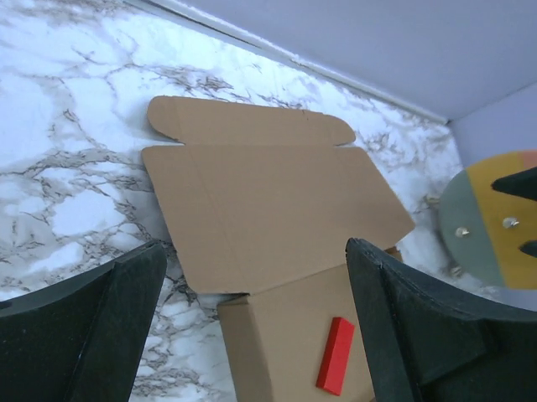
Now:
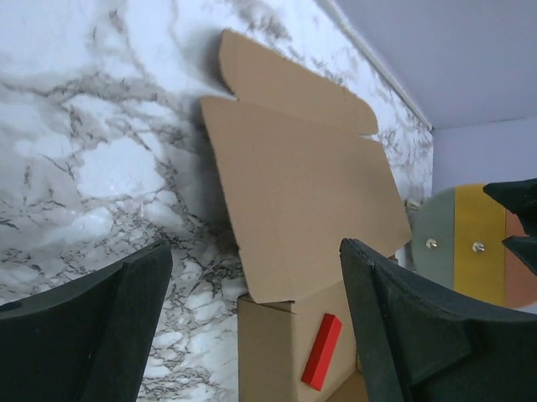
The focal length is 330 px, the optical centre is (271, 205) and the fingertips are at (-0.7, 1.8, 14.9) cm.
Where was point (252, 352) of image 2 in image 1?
[236, 351]
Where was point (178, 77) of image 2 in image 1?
[125, 140]
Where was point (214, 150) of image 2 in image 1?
[153, 186]
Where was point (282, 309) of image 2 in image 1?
[243, 303]
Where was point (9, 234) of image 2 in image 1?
[5, 267]
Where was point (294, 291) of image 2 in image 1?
[249, 284]
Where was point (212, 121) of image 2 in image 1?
[153, 165]
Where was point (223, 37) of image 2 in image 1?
[152, 103]
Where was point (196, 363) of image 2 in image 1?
[182, 365]
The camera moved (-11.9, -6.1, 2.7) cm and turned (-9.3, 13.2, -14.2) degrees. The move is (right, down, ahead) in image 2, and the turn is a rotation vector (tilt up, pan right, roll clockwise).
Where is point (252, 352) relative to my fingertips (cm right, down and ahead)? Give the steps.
Match in image 1: (236, 351)
Lens distortion: small
Corrected for the turn = (236, 351) rotated by (9.3, -13.2, 14.2) degrees = (131, 276)
Parallax in x = 131 - 252 = -121 px
Pixels from centre = 131 - 271 = -140 px
Depth = (focal length × move right - pixels from centre × move ahead) / parallax = (330 × (-11.9) - (-140) × 2.7) / (-121) = (-3927 - (-378)) / (-121) = -3549 / (-121) = 29.3 cm
Right of the camera = (x - centre x) × depth / focal length = (252 - 271) × 29.3 / 330 = -1.7 cm
Down from the camera = (y - centre y) × depth / focal length = (352 - 205) × 29.3 / 330 = 13.1 cm
From the fingertips = (right, down, depth) - fingertips = (-1.7, 13.1, 29.3) - (-0.7, 1.8, 14.9) = (-1.0, 11.3, 14.4) cm
Is that point where the fingertips would close? no
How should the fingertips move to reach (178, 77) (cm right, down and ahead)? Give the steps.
Match in image 1: (125, 140)
Lens distortion: small
Corrected for the turn = (125, 140) rotated by (9.3, -13.2, 14.2) degrees = (43, 16)
Parallax in x = 43 - 178 = -135 px
Pixels from centre = 43 - 271 = -228 px
Depth = (focal length × move right - pixels from centre × move ahead) / parallax = (330 × (-11.9) - (-228) × 2.7) / (-135) = (-3927 - (-615.6)) / (-135) = -3311.4 / (-135) = 24.5 cm
Right of the camera = (x - centre x) × depth / focal length = (178 - 271) × 24.5 / 330 = -6.9 cm
Down from the camera = (y - centre y) × depth / focal length = (77 - 205) × 24.5 / 330 = -9.5 cm
From the fingertips = (right, down, depth) - fingertips = (-6.9, -9.5, 24.5) - (-0.7, 1.8, 14.9) = (-6.2, -11.3, 9.6) cm
Is that point where the fingertips would close? no
